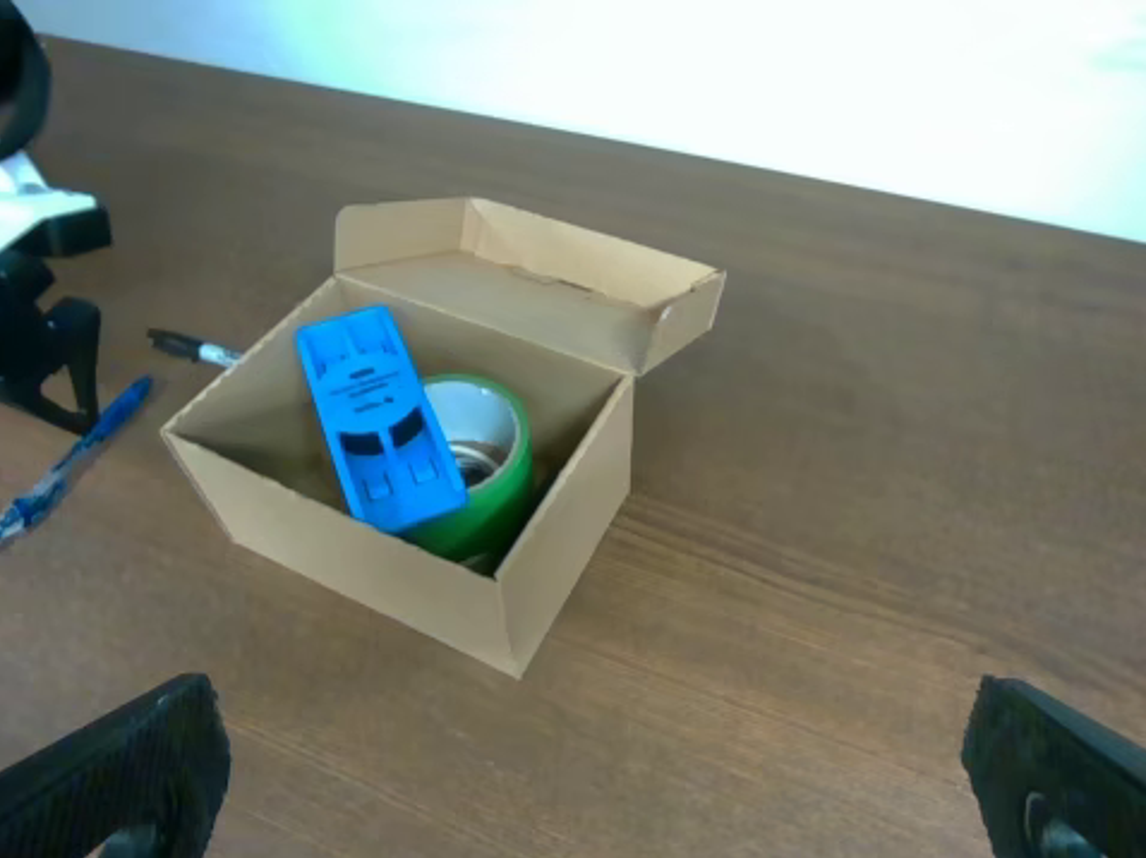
Can I get the width of the blue case @ (394, 458)?

50 mm.

What is the distance between the green tape roll @ (483, 420) and the blue case @ (394, 458), measured point to point?

68 mm.

What's the distance to the blue pen @ (29, 506) from the camera position?

463 mm.

